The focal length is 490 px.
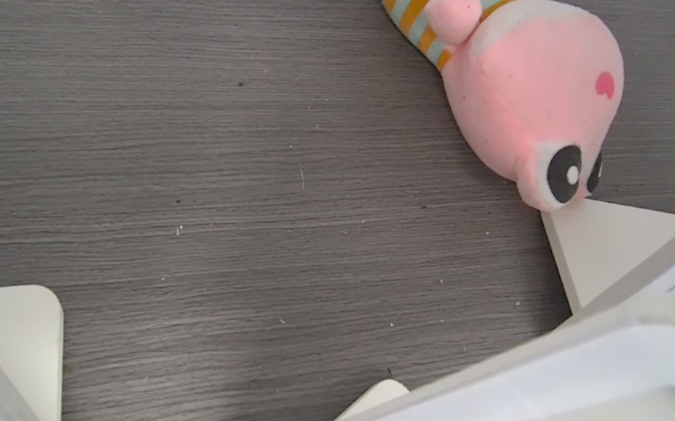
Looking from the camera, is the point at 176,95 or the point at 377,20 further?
the point at 377,20

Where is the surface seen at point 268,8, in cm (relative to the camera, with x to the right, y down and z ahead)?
(-5.0, -13.0, 35.5)

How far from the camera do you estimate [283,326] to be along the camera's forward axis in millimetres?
266

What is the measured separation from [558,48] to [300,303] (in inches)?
7.59

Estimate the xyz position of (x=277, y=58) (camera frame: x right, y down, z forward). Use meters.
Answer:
(-0.042, -0.094, 0.340)

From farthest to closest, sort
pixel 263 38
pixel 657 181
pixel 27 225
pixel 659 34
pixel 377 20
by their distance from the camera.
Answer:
pixel 659 34 → pixel 657 181 → pixel 377 20 → pixel 263 38 → pixel 27 225

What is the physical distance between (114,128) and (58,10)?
8.6 cm

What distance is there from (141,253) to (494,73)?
0.716 feet

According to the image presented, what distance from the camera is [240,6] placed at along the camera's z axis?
34.8 cm

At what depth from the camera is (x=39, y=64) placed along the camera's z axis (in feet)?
0.934

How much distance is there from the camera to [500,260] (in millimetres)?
331

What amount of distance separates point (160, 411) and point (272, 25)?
247 millimetres

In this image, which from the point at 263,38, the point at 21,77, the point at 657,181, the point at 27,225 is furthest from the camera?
the point at 657,181

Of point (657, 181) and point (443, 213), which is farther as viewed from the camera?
point (657, 181)

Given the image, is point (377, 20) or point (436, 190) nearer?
point (436, 190)

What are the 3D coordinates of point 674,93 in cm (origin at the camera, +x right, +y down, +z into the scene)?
(27.8, -8.8, 45.5)

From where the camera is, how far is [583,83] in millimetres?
295

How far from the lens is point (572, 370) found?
0.091m

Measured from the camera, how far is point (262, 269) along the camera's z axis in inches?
10.87

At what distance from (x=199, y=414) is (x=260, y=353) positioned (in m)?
0.043

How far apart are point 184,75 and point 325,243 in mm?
134

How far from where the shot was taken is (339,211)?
1.008 feet

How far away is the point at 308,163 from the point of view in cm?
31.4
